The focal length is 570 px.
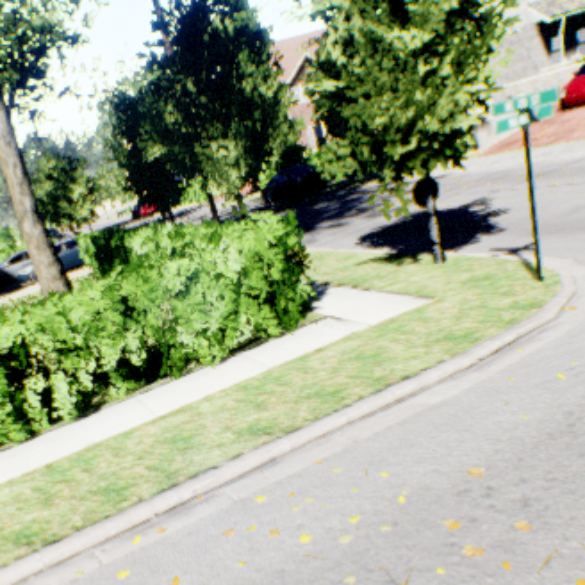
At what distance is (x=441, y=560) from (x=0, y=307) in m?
23.1

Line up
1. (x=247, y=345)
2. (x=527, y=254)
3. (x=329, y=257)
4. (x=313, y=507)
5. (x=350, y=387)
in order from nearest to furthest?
(x=313, y=507) → (x=350, y=387) → (x=247, y=345) → (x=527, y=254) → (x=329, y=257)

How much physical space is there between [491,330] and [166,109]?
12.5 metres

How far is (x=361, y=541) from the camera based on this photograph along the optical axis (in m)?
4.25

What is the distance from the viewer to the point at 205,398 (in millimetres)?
7463

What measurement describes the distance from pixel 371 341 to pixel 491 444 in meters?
3.04

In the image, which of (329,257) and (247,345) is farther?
(329,257)

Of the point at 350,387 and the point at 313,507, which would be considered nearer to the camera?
the point at 313,507

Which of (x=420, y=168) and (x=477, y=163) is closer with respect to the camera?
(x=420, y=168)

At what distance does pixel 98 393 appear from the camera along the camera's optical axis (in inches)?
339

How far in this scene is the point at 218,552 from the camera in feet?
14.5

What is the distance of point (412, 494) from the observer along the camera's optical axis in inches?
185

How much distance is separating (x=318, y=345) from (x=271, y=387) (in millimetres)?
1417

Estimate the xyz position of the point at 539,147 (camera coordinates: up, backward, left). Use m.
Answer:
(5.28, -24.83, -9.19)

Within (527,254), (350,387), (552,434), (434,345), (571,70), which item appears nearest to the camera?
(552,434)

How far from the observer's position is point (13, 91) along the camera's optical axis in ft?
113

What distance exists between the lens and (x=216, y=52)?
52.4ft

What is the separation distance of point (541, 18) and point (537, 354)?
34.1 metres

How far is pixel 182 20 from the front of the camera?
15912 mm

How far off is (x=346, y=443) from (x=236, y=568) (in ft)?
6.37

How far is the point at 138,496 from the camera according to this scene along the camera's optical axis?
533 cm

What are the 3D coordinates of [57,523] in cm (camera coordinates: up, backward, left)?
(-230, -514, 233)

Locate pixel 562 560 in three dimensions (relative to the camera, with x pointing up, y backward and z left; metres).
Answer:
(-1.73, -3.73, -1.70)
